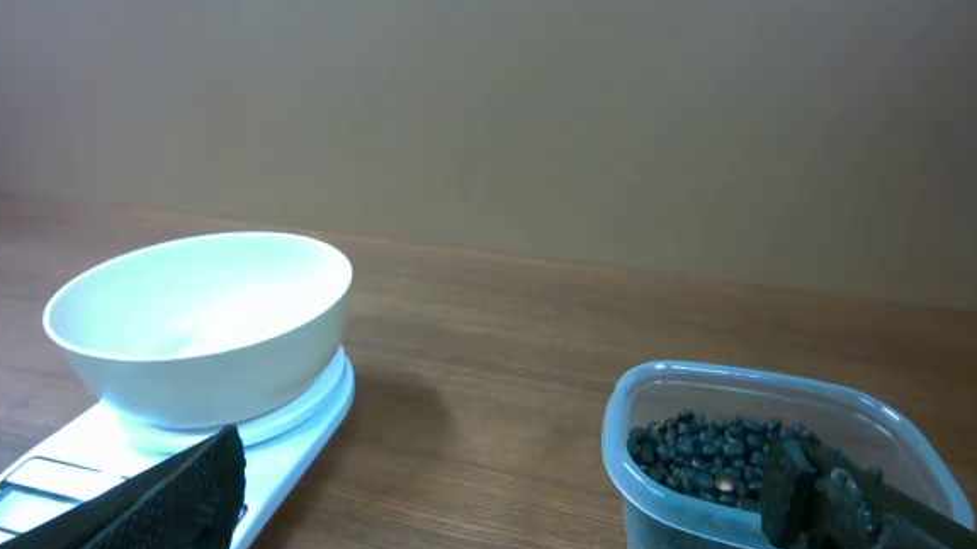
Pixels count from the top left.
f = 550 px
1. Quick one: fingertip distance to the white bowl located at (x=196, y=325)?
Distance is 0.375m.
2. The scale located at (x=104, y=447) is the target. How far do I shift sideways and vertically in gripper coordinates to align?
Move the gripper 0.238m to the left and 0.158m down.
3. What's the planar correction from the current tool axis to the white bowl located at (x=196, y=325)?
Shift 0.229m to the left and 0.133m down.
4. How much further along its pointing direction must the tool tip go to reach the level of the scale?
0.170m in the pointing direction.
